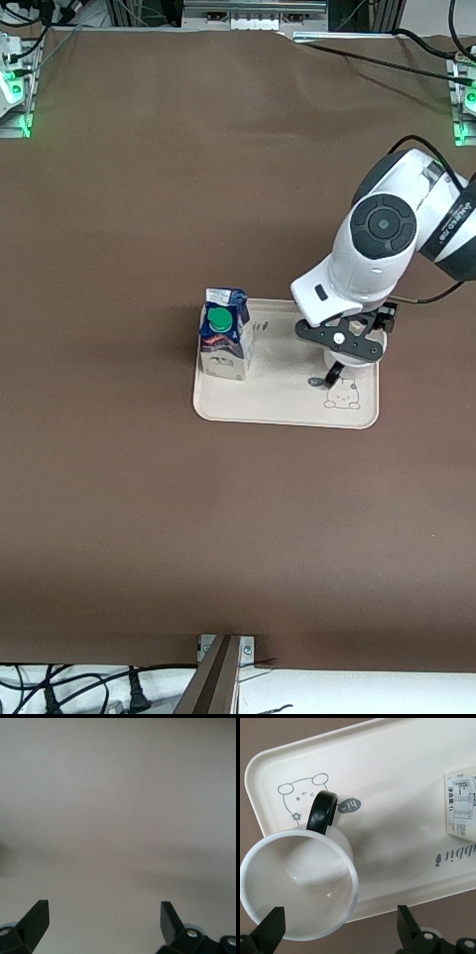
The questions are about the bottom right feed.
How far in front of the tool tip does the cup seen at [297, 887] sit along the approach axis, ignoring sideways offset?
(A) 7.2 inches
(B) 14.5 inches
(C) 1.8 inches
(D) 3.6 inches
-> C
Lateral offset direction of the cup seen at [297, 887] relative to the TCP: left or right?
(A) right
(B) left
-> B
